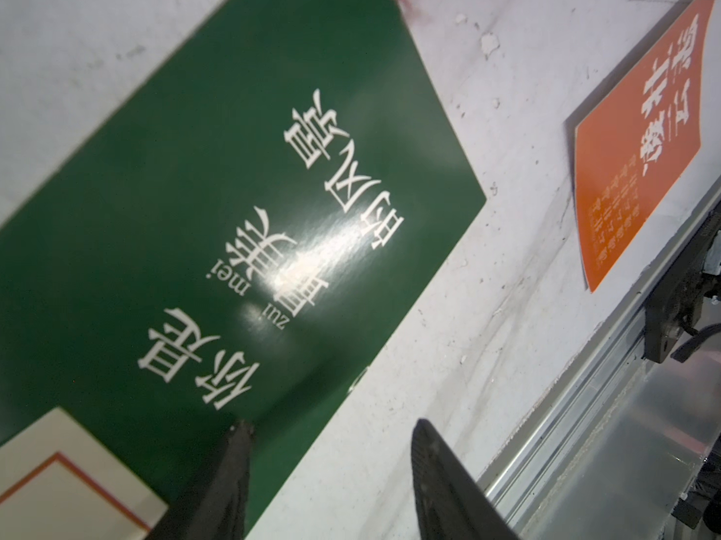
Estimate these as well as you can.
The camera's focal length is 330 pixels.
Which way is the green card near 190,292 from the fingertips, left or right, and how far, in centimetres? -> 3.1 centimetres left
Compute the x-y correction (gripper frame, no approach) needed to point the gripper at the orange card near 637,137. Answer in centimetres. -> 17.4 centimetres right, 5.7 centimetres up
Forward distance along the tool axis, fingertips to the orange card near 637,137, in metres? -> Around 0.123 metres
